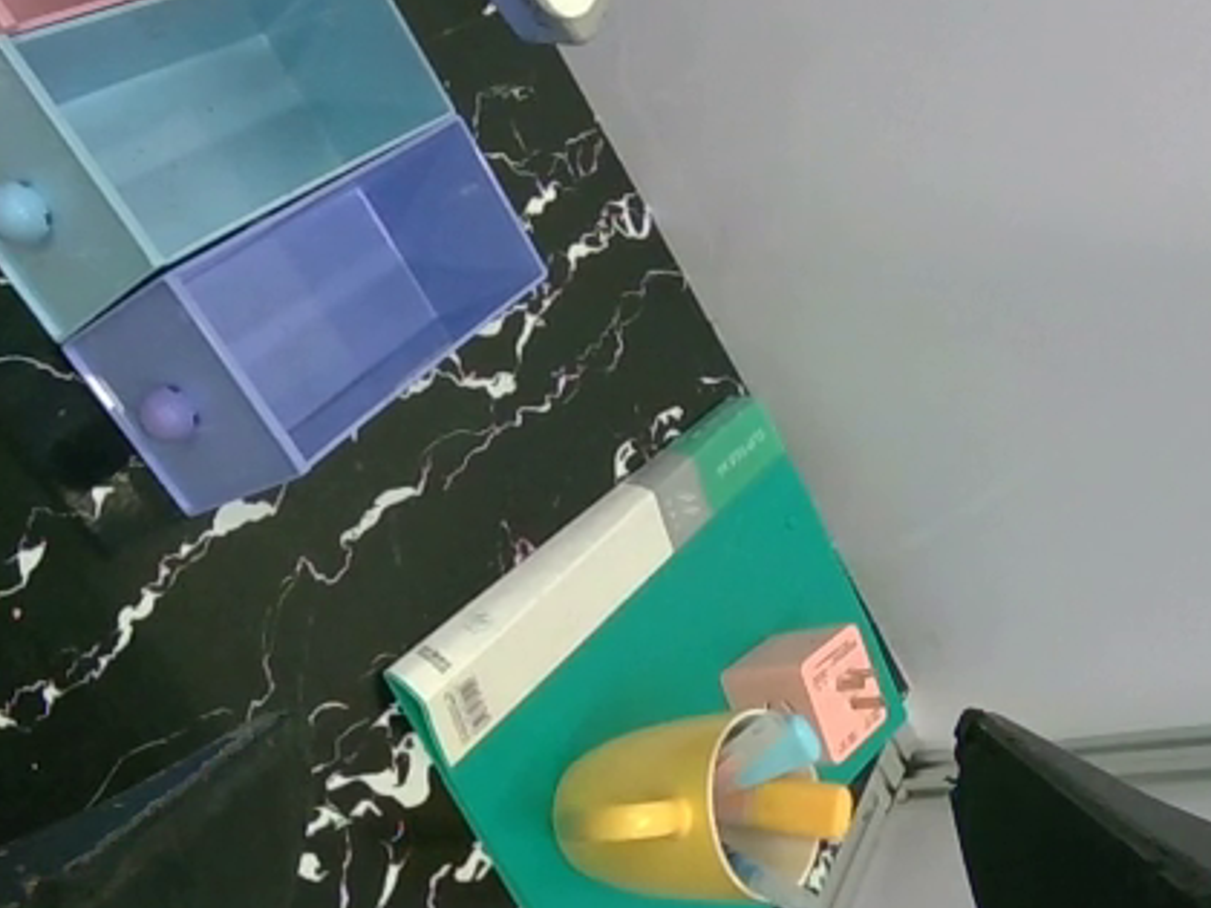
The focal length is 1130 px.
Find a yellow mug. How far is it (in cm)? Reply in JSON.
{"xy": [635, 805], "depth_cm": 43.6}
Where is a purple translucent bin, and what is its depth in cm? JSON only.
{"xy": [206, 410], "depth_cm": 37.5}
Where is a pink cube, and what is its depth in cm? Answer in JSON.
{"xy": [814, 675], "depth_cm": 59.6}
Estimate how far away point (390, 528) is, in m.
0.487
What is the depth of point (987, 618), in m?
0.735
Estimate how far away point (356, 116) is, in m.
0.478
